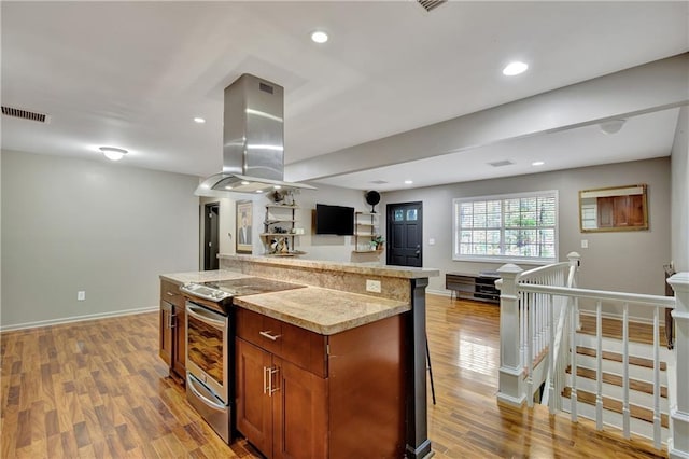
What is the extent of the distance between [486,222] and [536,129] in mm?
4184

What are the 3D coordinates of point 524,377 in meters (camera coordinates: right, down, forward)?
(1.46, 1.20, 2.61)

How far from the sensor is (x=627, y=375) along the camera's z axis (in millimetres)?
2084

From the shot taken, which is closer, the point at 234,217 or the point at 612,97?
the point at 612,97

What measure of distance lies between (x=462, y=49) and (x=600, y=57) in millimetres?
923

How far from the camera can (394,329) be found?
1.87 metres

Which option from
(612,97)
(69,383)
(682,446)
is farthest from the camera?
(69,383)

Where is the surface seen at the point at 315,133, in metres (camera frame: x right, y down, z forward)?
(-0.33, -1.10, 3.67)

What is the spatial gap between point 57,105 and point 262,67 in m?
2.09

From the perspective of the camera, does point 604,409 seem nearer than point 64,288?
Yes

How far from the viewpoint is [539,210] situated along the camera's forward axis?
5820mm

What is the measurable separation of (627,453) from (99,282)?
6341 mm

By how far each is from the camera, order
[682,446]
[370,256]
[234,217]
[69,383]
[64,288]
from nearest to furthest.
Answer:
1. [682,446]
2. [69,383]
3. [64,288]
4. [234,217]
5. [370,256]

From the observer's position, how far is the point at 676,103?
2.11 metres

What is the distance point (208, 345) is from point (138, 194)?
13.9 feet

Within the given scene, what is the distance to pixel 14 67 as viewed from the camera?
7.37 feet

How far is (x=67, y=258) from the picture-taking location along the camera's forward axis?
4.75 metres

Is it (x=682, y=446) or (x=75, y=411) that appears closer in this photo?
(x=682, y=446)

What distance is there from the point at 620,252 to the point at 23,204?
8.71m

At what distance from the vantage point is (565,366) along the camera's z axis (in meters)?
3.60

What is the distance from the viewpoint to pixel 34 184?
4535 millimetres

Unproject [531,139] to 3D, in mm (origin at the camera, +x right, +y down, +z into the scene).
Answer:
(2213, -1065, 3809)

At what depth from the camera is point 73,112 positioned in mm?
3051
